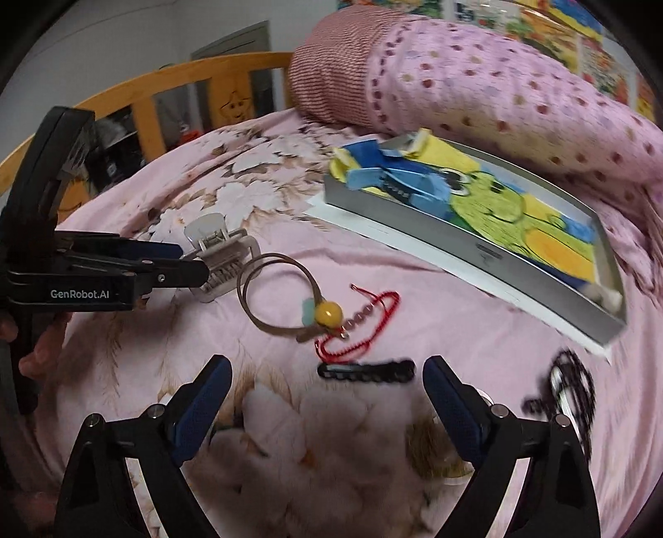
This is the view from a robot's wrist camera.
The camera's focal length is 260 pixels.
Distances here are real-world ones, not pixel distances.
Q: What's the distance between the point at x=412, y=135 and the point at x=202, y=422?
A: About 0.454 m apart.
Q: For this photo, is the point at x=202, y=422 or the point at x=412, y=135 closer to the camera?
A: It looks like the point at x=202, y=422 is nearer.
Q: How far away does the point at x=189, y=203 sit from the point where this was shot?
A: It's 0.287 m away.
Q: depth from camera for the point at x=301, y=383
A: It's about 0.142 m away.
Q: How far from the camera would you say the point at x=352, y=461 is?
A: I'd say 0.110 m.
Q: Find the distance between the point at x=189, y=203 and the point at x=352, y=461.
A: 0.331 m
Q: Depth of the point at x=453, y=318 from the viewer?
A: Looks like 0.165 m.
